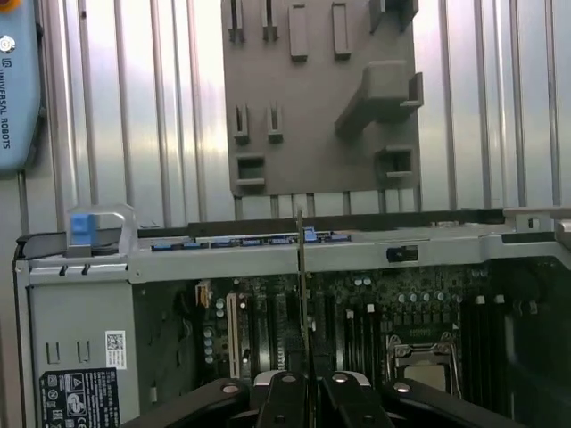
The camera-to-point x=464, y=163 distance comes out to 390 mm.
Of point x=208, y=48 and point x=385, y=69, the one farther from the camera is point x=208, y=48.
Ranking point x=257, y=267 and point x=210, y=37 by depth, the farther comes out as point x=210, y=37.
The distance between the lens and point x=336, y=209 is 390 mm.
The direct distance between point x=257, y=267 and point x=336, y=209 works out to 189 mm.
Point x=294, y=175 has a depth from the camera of 383 mm.
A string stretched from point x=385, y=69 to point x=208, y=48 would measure 225 mm.
